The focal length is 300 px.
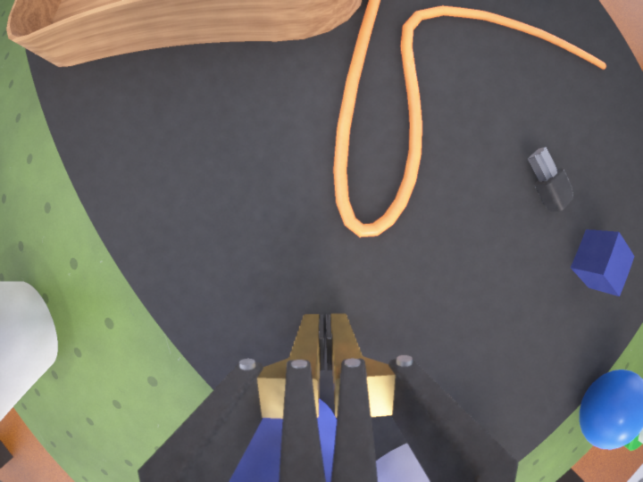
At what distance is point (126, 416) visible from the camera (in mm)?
143

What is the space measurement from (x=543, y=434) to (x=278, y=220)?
247 mm

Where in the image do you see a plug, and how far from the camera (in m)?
[550,181], 0.125 m

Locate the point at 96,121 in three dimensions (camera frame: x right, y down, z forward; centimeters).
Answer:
(-12.5, -6.6, 12.6)

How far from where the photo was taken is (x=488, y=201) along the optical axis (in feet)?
0.45

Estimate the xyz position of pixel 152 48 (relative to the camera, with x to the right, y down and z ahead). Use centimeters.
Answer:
(-9.3, -10.5, 12.4)

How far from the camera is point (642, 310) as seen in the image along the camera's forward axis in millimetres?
152

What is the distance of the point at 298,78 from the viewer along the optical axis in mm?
130

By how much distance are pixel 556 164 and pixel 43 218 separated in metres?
0.31

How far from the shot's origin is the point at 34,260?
0.13 metres

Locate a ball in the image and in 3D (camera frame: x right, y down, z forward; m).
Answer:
(609, 407), at (0.193, 0.111, 0.114)

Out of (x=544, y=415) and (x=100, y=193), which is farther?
(x=544, y=415)

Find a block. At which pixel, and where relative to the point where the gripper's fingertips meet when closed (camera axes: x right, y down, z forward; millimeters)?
(603, 261), offset (158, -29, -18)

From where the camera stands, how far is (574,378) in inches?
5.96

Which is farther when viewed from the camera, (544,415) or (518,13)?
(544,415)

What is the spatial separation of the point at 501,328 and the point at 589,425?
121mm

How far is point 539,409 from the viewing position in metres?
0.15

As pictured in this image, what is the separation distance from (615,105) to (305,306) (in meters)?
0.27

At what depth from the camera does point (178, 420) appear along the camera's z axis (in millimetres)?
144
